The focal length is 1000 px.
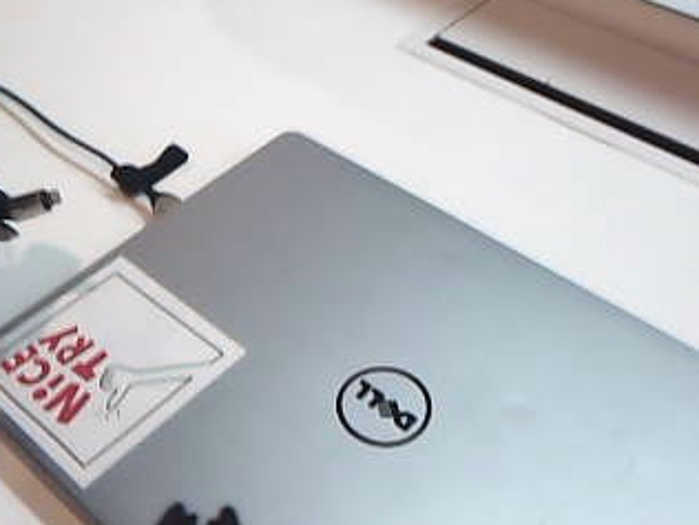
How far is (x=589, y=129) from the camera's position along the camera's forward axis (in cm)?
60.3

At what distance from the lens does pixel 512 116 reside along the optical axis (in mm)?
612

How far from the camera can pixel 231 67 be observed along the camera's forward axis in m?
0.65

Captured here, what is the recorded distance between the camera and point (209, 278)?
486 mm

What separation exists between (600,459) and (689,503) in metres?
0.04

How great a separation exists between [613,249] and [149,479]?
266 millimetres

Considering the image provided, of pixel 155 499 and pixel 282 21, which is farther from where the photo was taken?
pixel 282 21

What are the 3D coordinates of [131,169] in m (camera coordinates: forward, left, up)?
(0.560, 0.123, 0.052)

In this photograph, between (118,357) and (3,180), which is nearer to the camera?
(118,357)

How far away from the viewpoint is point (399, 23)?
68.5cm

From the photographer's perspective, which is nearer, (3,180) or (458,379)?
(458,379)

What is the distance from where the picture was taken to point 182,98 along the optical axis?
622mm

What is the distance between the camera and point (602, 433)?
1.406 feet

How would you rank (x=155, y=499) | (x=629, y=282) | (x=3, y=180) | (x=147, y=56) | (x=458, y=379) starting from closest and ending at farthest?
1. (x=155, y=499)
2. (x=458, y=379)
3. (x=629, y=282)
4. (x=3, y=180)
5. (x=147, y=56)

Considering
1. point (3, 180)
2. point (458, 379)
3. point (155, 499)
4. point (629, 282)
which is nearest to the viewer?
point (155, 499)

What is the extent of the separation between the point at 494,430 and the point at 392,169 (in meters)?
0.19

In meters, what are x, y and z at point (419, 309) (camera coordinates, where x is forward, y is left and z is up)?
(0.474, -0.032, -0.021)

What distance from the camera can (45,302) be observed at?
18.66 inches

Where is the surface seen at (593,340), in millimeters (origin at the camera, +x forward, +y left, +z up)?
(462, -109, -34)

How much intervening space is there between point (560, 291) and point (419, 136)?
0.510 feet

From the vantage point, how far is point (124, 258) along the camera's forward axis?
0.50 meters

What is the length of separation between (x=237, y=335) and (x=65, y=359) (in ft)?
0.25

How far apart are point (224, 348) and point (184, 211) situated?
95 mm
